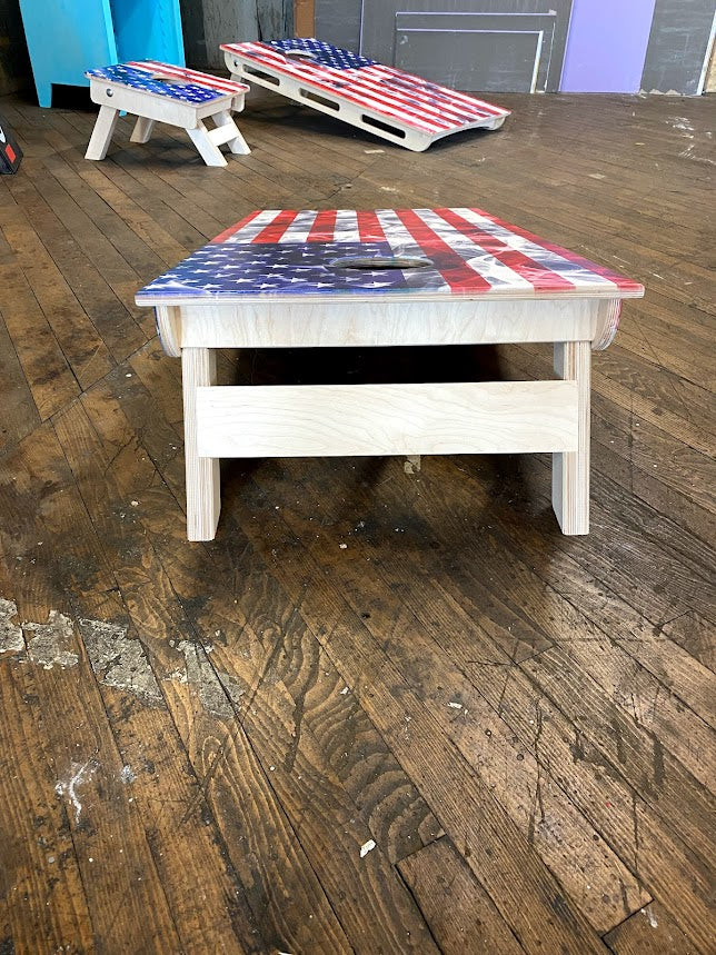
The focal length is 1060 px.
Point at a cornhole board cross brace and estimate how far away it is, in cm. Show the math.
Pixel: (386, 311)
Edges: (163, 338), (608, 342)
Size in pixels = sqrt((608 - 163)**2 + (342 - 338)**2) = 445 px
True size ~ 54.0 cm
Distance = focal length * true size / size in pixels = 1060 * 54.0 / 445 = 128.6 cm
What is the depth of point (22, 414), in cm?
159.3
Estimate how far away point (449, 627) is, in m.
1.21
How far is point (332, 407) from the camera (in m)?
1.29
